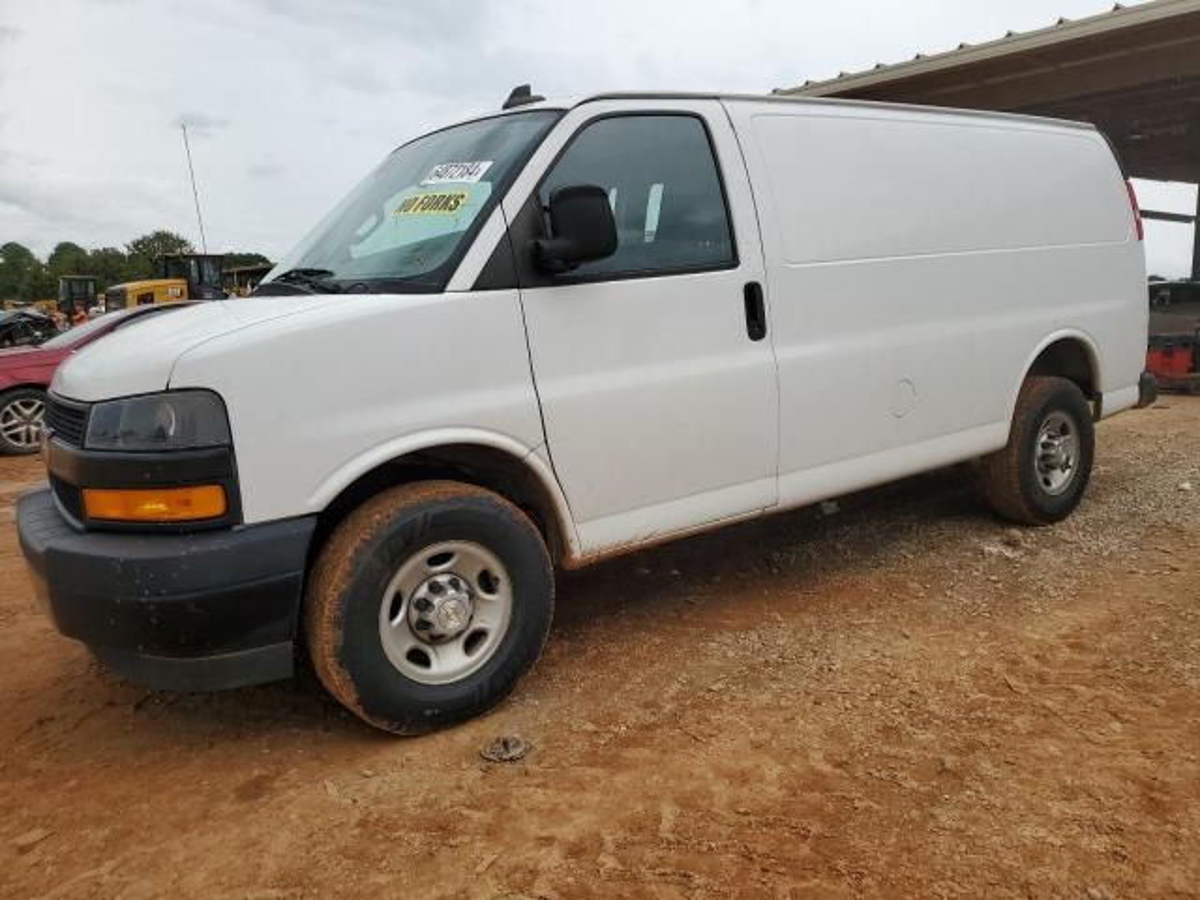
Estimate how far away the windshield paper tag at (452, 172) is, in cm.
340.4
